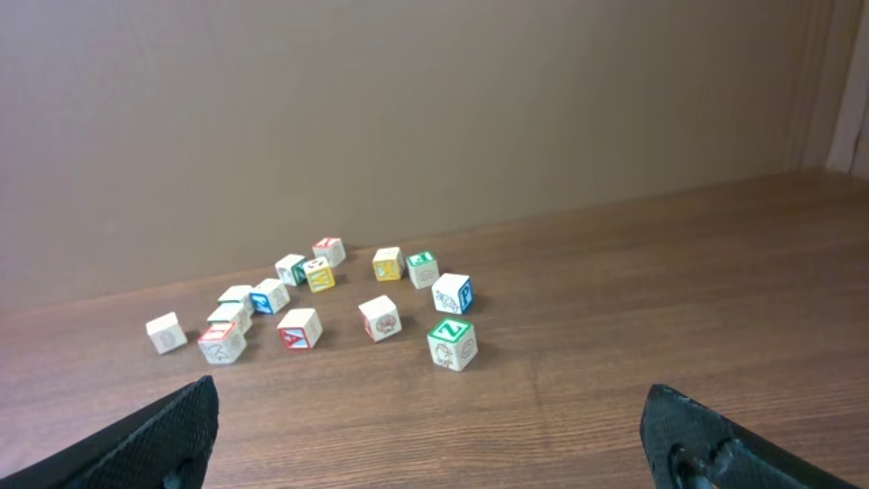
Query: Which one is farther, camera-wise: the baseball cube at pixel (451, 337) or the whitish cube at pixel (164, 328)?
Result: the whitish cube
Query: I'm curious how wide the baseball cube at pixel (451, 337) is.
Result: 41 millimeters
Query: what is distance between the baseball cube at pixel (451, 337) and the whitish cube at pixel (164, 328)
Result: 326 millimeters
